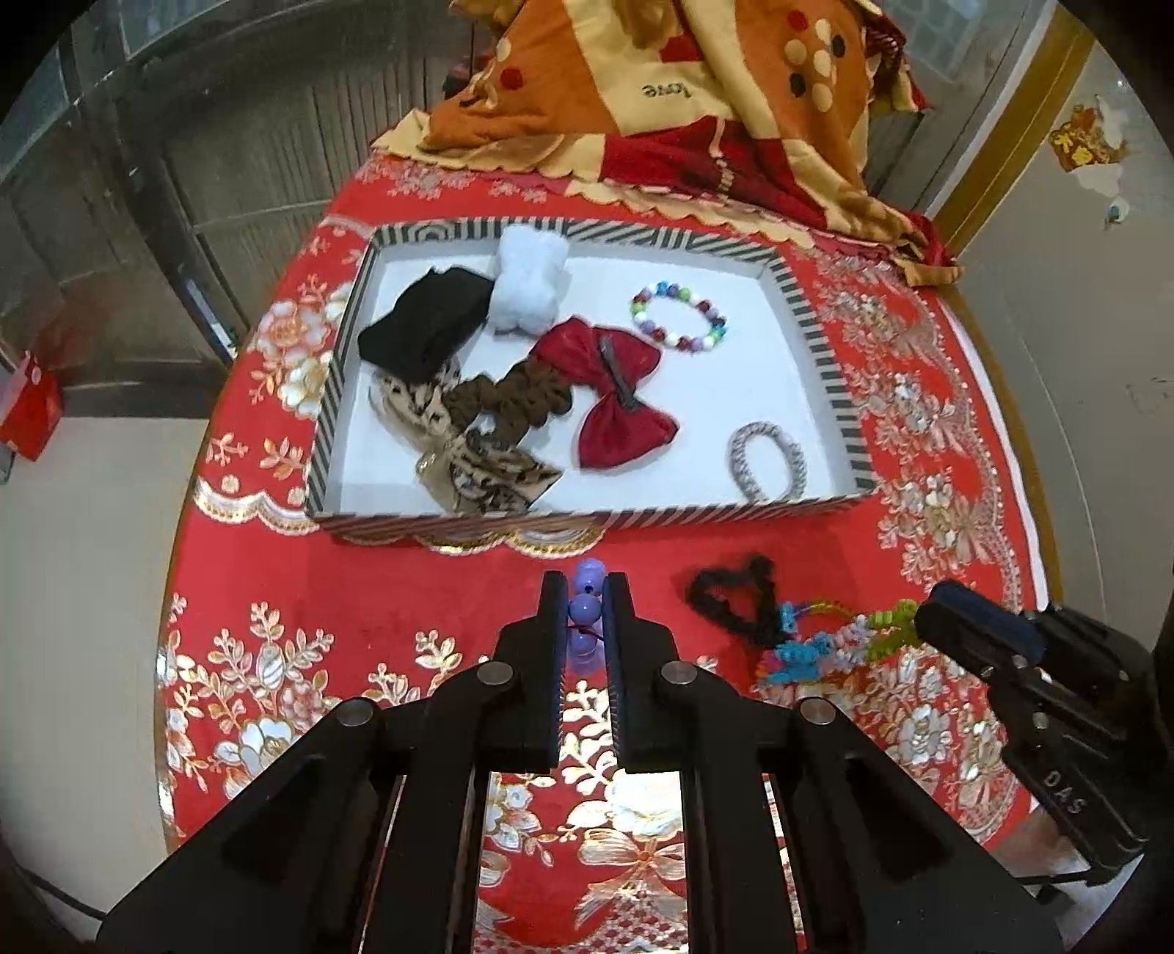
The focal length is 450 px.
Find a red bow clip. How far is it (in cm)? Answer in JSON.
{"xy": [605, 359], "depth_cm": 26.8}
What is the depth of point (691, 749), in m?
0.062
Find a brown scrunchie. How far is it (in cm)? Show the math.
Location: (532, 392)
Opposite edges: (455, 428), (565, 380)
Size in the image = √((565 - 455)² + (428 - 380)²) = 120 px
True size ≈ 7.0 cm
Depth = focal length · true size / size in the image = 450 · 7.0 / 120 = 26.2 cm
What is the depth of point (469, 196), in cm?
36.0
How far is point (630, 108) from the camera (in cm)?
38.3
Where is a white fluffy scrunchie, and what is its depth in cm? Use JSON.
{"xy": [532, 256], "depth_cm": 27.2}
